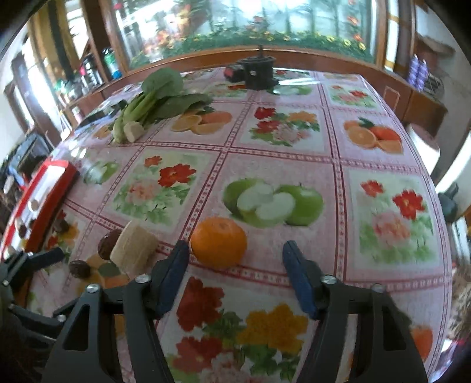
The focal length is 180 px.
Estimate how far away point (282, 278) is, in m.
0.111
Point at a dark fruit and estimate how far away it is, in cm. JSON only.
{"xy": [108, 241], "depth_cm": 12.3}
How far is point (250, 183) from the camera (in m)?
0.163
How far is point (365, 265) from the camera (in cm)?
9.9
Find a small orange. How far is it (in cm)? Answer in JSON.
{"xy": [218, 241], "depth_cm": 10.5}
